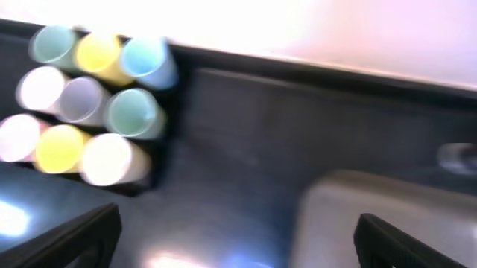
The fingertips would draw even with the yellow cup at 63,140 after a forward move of 229 millimeters.
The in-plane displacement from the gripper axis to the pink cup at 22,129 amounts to 319 millimeters left and 82 millimeters down.
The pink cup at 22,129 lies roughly 408 millimeters from the fingertips.
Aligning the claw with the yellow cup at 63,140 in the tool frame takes 253 millimeters left and 93 millimeters down.
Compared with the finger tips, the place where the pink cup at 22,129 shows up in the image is higher.
